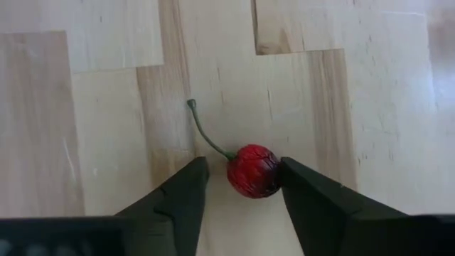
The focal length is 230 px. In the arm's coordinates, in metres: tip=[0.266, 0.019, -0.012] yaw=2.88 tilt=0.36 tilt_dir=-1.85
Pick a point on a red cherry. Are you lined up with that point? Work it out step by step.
Red cherry: pixel (253, 171)
Going straight down, the gripper lands at: (247, 167)
Offset right in the image ≈ 0.002 m
Offset up in the image ≈ 0.000 m
Image right, in the arm's axes = (cos(yaw), sin(yaw)) = (cos(2.88), sin(2.88)) = (-0.966, 0.259)
Image up, in the arm's axes = (-sin(yaw), cos(yaw)) = (-0.259, -0.966)
Move = offset right · image right + offset up · image up = 0.002 · (-0.966, 0.259) + 0.000 · (-0.259, -0.966) = (-0.002, 0.001) m
New position = tip + move = (0.266, 0.019) + (-0.002, 0.001) = (0.264, 0.020) m
Distance to move = √((-0.002)² + 0.001²) = 0.002 m
Lined up (within 0.02 m)? 0.002 < 0.02, so yes
